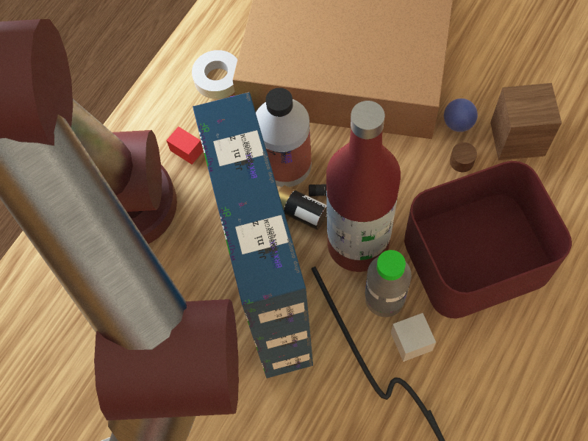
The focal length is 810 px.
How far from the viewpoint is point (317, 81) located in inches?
39.41

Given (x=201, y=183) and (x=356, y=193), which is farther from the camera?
(x=201, y=183)

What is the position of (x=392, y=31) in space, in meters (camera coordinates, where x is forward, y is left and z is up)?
(1.026, -0.124, 0.239)

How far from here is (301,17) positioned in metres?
1.042

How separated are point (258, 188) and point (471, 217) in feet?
1.221

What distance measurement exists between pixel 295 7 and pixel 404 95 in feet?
0.627

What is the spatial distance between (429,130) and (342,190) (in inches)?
10.62

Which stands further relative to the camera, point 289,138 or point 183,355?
point 289,138

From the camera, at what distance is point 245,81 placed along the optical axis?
1.007 metres

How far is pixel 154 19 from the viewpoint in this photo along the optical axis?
2.134 meters

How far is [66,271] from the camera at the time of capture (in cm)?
60.1

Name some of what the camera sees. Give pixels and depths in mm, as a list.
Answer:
- bottle (286, 137): 928 mm
- battery (302, 207): 985 mm
- block (525, 121): 962 mm

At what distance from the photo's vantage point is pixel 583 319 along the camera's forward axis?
94.6 cm

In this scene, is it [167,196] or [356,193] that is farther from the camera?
[167,196]

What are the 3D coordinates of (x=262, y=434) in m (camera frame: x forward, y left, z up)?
(0.909, 0.036, -0.240)

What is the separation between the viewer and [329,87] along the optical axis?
3.270ft

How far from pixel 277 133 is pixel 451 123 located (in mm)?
243

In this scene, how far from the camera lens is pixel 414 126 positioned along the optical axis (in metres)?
1.031
